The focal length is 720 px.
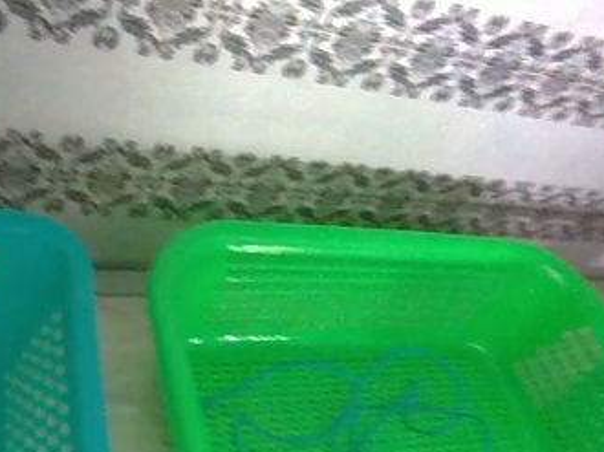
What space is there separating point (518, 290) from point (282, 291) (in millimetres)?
208

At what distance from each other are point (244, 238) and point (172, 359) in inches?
4.27

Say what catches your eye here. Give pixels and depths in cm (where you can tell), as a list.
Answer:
- green basket (180, 401): 35.0 cm
- bluish cable (416, 440)

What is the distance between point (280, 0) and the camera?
1.340 ft

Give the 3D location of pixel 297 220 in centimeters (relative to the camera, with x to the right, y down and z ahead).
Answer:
(-0.5, -0.4, 57.4)

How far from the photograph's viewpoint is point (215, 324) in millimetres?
489

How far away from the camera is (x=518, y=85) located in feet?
1.76

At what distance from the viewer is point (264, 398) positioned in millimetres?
490

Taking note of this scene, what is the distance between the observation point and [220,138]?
47.4 cm

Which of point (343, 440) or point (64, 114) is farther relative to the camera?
point (343, 440)

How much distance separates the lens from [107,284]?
509 millimetres

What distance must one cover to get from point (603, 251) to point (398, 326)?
0.33 meters

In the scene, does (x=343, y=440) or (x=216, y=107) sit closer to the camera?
(x=216, y=107)

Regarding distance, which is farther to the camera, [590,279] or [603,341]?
[590,279]

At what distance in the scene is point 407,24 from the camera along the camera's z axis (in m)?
0.46

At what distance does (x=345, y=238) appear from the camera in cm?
49.3

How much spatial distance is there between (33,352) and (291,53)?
229mm

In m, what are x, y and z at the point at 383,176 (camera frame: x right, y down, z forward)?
(0.060, -0.037, 0.569)
